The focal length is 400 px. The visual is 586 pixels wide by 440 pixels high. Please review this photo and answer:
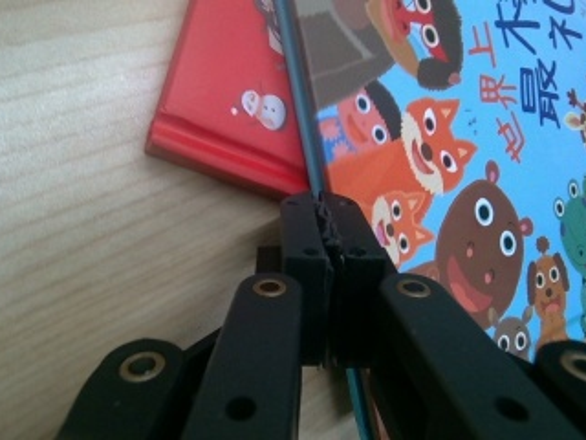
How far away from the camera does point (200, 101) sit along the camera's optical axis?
9.7 cm

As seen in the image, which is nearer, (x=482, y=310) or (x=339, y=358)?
(x=339, y=358)

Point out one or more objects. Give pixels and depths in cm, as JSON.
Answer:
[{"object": "red book", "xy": [227, 90], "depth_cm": 10.1}]

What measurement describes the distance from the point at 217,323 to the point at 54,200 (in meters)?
0.05

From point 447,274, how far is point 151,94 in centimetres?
10.2

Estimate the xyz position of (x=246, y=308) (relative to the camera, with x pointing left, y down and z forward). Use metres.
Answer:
(0.008, 0.015, 0.068)

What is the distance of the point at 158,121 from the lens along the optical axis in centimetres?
9.2

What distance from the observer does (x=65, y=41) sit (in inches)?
3.62

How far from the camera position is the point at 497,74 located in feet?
0.51

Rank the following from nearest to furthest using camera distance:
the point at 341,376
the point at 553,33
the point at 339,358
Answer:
the point at 339,358
the point at 341,376
the point at 553,33

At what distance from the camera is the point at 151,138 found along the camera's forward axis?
92 mm

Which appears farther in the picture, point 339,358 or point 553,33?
point 553,33

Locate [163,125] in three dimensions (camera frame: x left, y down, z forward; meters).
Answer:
(0.031, -0.022, 0.092)

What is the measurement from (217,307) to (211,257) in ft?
0.04

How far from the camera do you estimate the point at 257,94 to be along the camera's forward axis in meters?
0.10

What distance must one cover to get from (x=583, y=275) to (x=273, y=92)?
0.534 feet

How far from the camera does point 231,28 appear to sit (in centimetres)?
10.3

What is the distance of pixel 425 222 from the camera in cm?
12.1
